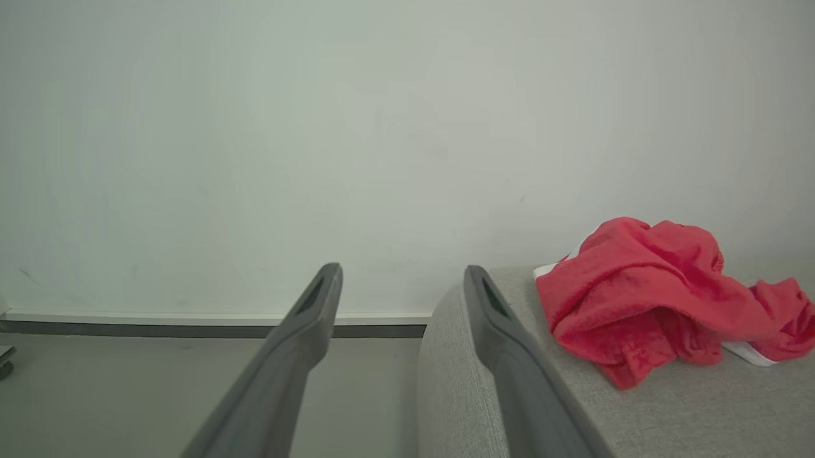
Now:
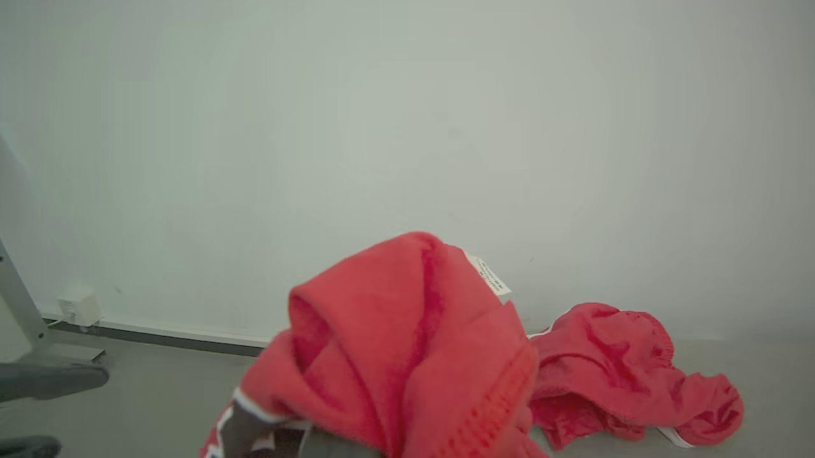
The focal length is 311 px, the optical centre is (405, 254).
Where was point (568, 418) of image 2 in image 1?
[638, 345]
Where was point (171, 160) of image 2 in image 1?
[72, 93]
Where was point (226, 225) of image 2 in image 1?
[153, 176]
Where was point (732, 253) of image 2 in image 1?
[723, 181]
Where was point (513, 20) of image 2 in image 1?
out of view
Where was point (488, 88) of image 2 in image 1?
out of view
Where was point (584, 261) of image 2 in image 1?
[578, 197]
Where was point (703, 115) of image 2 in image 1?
[704, 25]
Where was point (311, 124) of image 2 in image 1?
[255, 34]
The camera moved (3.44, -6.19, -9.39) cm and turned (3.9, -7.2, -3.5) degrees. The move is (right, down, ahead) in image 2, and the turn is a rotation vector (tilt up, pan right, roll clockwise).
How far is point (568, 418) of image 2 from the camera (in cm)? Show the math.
In image 1: (638, 345)
Lens distortion: small
Corrected for the turn = (638, 345) rotated by (-3.9, 7.2, 3.5) degrees = (705, 398)
Disparity in x = 705 − 568 = 137 px
Pixels from centre = 705 − 405 = 300 px
Depth = (focal length × move right − pixels from centre × move ahead) ÷ disparity = (311 × 3.44 − 300 × (-9.39)) ÷ 137 = (1069.84 − (-2817)) ÷ 137 = 3886.84 ÷ 137 = 28.4 cm
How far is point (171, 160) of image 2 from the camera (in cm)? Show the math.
In image 1: (72, 93)
Lens distortion: too large to triangulate
Depth by eye ≈ 66.6 cm
